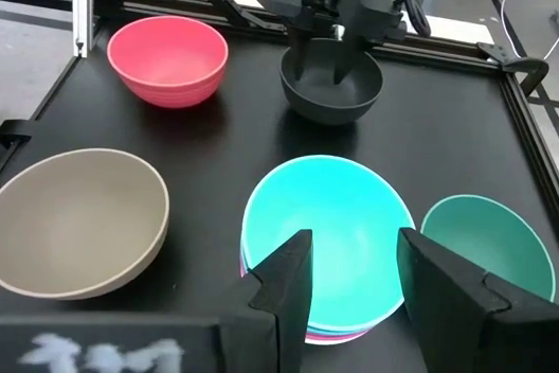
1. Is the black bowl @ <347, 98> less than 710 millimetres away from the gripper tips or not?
yes
